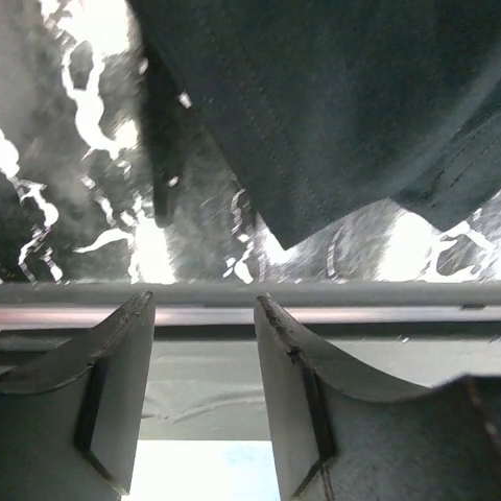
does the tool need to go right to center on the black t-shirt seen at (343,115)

yes

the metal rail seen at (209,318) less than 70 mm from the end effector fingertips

yes

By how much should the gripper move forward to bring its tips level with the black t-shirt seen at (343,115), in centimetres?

2.9 cm

